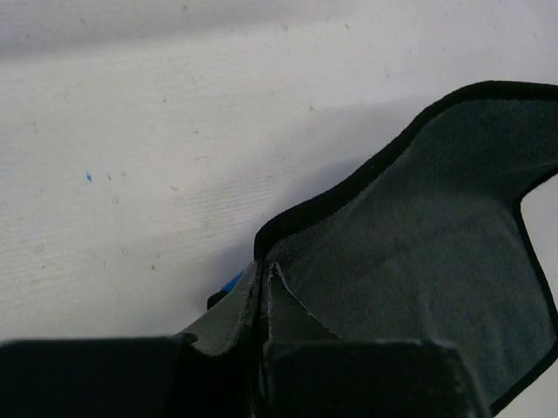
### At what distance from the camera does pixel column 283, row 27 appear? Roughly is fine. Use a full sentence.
Pixel column 283, row 27 sits 0.26 metres from the camera.

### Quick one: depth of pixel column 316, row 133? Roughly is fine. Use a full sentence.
The distance between the lens and pixel column 316, row 133 is 0.26 metres.

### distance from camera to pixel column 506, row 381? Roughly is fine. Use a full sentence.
As far as I can tell, pixel column 506, row 381 is 0.28 metres from the camera.

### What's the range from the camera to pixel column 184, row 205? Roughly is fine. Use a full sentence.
From where the picture was taken, pixel column 184, row 205 is about 0.21 metres away.

